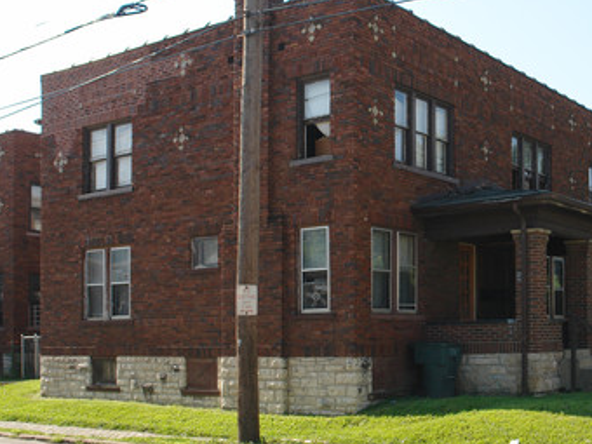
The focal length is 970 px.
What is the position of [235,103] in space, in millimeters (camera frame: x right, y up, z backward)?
(-1247, 2479, -20507)

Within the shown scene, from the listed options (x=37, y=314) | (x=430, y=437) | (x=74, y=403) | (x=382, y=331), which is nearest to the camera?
(x=430, y=437)

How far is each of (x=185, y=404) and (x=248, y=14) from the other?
9.41 metres

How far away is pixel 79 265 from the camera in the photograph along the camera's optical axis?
80.2 feet

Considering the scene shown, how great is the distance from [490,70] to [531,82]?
2468 mm

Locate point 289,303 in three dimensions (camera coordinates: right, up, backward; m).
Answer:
(-0.11, -1.60, -19.30)

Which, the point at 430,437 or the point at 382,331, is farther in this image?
the point at 382,331

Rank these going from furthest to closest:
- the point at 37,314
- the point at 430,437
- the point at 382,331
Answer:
the point at 37,314 > the point at 382,331 > the point at 430,437

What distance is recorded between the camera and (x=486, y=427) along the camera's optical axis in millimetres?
14718

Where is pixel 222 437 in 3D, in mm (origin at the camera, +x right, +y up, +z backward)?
(-1233, -3652, -16934)

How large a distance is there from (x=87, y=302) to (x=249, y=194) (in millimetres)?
10015

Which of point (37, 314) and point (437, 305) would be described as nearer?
point (437, 305)

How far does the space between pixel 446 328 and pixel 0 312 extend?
17689 mm

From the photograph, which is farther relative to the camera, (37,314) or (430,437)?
(37,314)

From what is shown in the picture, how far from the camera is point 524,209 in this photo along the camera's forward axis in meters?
18.6

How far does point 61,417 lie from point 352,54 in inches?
375

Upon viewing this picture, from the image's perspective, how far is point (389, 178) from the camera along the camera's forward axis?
63.7ft

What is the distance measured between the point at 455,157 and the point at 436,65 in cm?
209

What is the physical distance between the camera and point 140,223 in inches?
898

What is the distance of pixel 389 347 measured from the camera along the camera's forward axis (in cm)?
1913

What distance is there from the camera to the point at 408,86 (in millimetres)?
20083

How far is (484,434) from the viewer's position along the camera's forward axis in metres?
14.5

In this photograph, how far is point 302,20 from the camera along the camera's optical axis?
19.3 m
